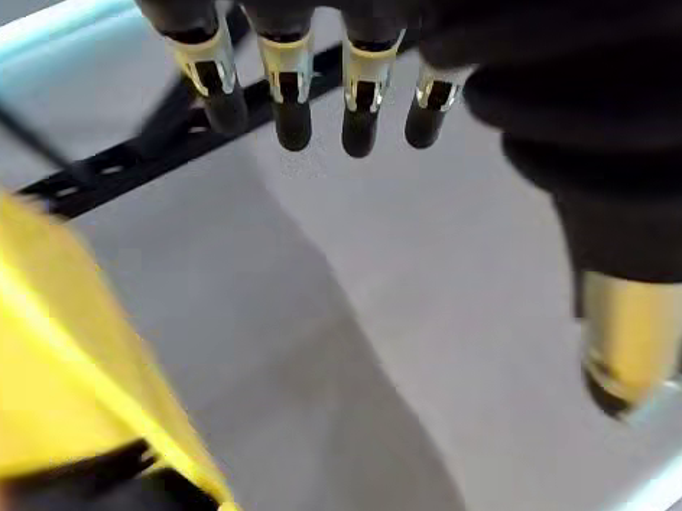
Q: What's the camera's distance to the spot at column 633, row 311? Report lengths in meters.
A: About 0.129 m.
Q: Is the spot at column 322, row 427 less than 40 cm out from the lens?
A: No.
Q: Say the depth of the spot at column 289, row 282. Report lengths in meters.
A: About 0.682 m.
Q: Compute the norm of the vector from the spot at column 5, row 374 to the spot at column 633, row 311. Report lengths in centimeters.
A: About 24.6 cm.
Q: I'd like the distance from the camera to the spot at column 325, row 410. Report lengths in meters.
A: About 0.640 m.
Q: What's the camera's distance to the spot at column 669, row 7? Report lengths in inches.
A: About 1.8 in.
